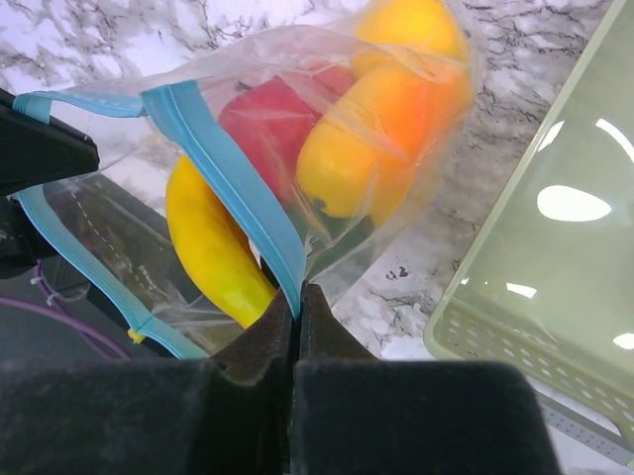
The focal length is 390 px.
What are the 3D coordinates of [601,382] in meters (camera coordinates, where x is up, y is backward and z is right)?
(-0.112, -0.302, 0.222)

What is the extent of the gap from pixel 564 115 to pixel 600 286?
5.24 inches

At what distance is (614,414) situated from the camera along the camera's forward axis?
270 mm

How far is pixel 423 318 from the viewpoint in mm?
347

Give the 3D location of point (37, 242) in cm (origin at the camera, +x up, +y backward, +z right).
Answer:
(-0.3, -39.6, -29.2)

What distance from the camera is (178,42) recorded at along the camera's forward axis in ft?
1.235

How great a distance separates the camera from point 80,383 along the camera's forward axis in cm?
3.2

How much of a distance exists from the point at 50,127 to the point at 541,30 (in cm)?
31.5

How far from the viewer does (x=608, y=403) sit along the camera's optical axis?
280 millimetres

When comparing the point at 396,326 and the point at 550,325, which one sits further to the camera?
the point at 396,326

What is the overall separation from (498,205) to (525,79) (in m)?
0.121

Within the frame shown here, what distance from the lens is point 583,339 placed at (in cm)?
30.5

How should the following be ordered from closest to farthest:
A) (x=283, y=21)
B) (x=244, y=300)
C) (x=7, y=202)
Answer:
1. (x=244, y=300)
2. (x=283, y=21)
3. (x=7, y=202)

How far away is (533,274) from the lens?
1.014ft

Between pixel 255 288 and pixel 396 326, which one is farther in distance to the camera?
pixel 396 326

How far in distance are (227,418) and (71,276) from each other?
537 mm

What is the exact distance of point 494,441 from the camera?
0.097 ft
